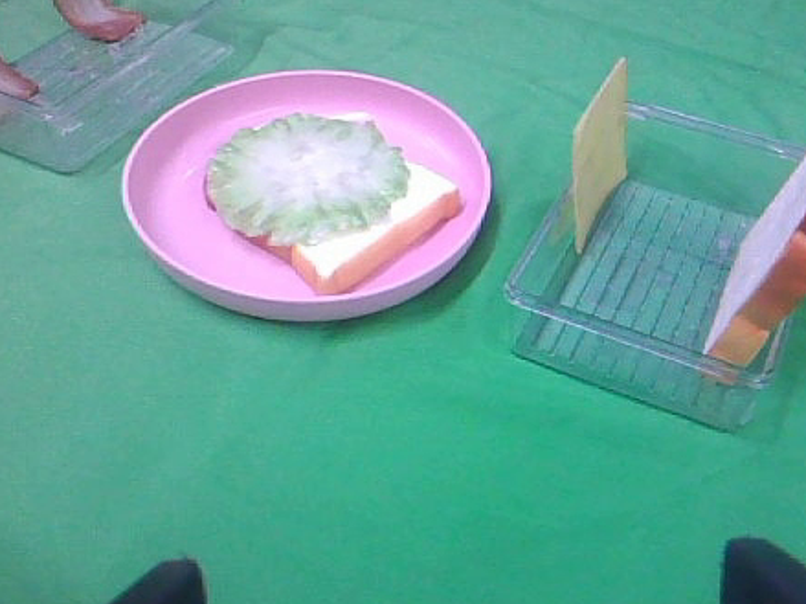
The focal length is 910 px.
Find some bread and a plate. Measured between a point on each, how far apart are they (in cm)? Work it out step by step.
Bread: pixel (788, 246), depth ≈ 40.3 cm
Plate: pixel (208, 259), depth ≈ 50.3 cm
Gap in the image plane ≈ 28.1 cm
Depth gap = 50.3 - 40.3 = 10.0 cm
Straight-line distance = sqrt(gap in the image plane^2 + depth gap^2) = sqrt(28.1^2 + 10.0^2) = 29.8 cm
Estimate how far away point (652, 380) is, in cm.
46.3
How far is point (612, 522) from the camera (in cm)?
41.4
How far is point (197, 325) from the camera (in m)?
0.48
